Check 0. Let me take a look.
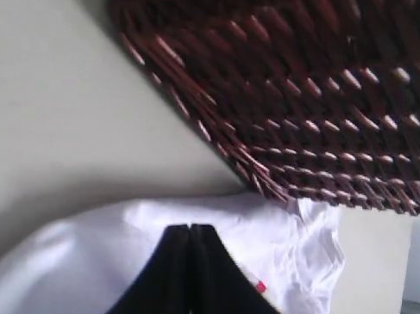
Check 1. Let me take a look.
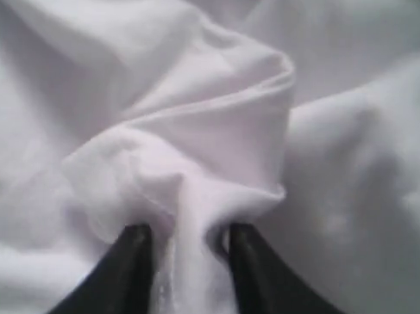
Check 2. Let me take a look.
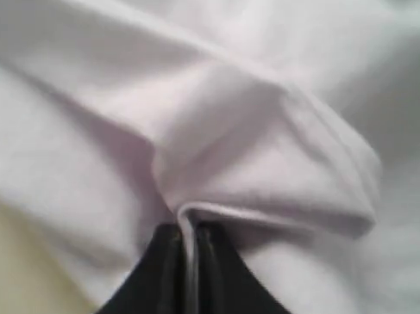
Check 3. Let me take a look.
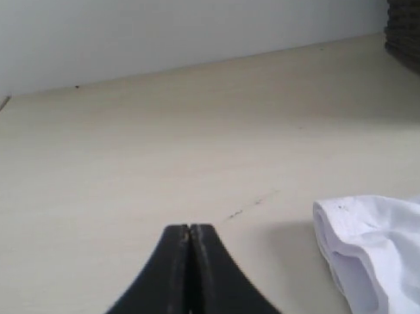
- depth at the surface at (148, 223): 38.4 centimetres
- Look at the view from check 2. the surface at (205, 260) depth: 9.4 centimetres
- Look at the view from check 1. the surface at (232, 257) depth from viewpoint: 11.0 centimetres
